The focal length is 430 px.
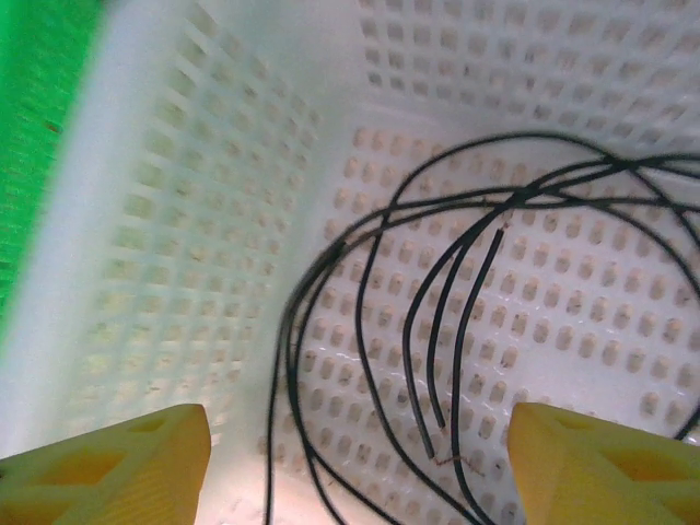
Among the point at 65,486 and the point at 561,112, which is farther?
the point at 561,112

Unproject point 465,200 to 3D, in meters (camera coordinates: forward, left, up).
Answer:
(0.194, -0.052, 0.030)

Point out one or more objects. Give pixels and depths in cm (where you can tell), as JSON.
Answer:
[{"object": "white basket", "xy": [164, 197], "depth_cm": 14.1}, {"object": "black cables", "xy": [333, 249]}]

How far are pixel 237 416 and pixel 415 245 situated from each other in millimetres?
119

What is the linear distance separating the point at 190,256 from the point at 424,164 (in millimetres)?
109

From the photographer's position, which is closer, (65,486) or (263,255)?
(65,486)

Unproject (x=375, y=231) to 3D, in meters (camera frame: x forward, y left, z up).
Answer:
(0.198, -0.011, 0.016)

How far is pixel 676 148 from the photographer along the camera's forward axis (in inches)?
6.67

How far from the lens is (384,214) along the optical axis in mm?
200

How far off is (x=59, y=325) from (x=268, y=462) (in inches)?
4.77

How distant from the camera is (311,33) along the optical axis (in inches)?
6.49

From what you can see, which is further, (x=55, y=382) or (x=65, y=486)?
(x=55, y=382)

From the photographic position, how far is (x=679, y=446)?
0.069 m

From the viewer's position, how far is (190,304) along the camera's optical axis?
0.163m

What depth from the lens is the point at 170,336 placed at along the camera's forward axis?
0.521 ft

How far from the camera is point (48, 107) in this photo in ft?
0.541

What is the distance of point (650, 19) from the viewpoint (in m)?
0.131

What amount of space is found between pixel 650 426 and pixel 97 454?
0.645 ft
